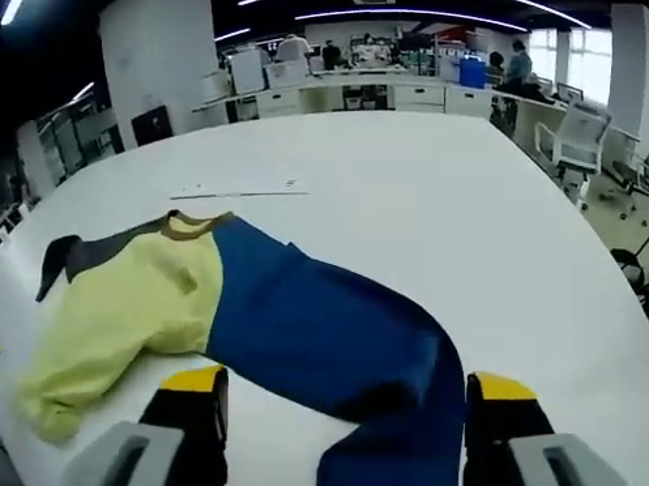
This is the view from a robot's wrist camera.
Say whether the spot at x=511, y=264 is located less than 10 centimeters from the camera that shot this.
Nope

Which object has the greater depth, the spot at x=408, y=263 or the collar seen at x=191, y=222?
collar seen at x=191, y=222

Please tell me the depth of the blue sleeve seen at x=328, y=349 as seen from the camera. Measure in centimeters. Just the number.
20.0

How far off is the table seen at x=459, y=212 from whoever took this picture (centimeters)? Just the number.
33.3

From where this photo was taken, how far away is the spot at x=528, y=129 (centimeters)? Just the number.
222.0

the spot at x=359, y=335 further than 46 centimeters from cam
Nope

